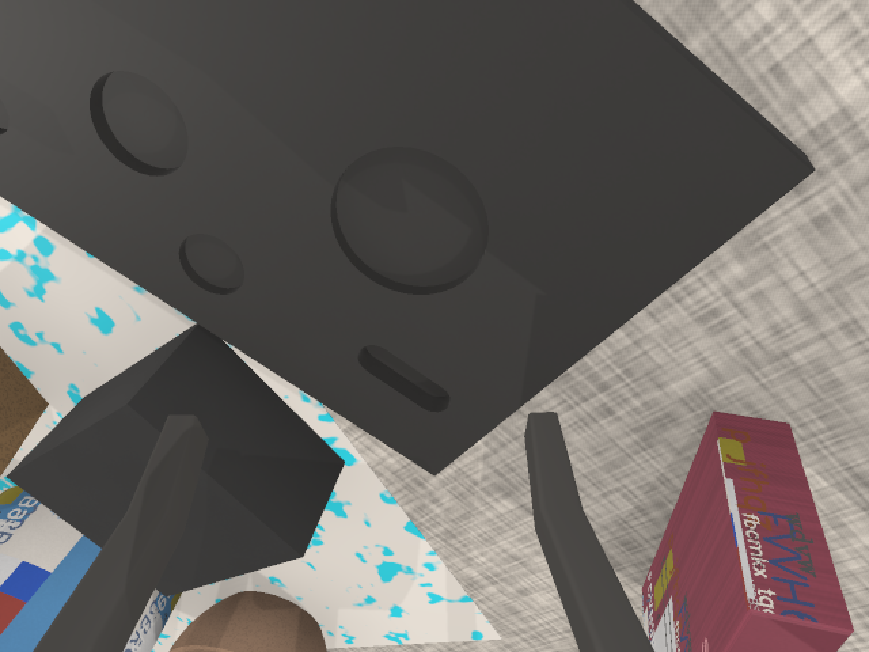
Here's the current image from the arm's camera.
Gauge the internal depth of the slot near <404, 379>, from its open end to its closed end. Roughly 6 millimeters.
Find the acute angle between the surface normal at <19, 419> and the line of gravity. Roughly 69 degrees.
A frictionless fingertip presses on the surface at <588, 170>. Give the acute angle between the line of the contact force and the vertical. Roughly 0 degrees.
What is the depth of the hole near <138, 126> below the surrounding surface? Roughly 5 millimeters.
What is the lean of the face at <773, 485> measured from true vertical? Roughly 0 degrees.
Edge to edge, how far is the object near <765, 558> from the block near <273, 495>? Roughly 107 millimeters.
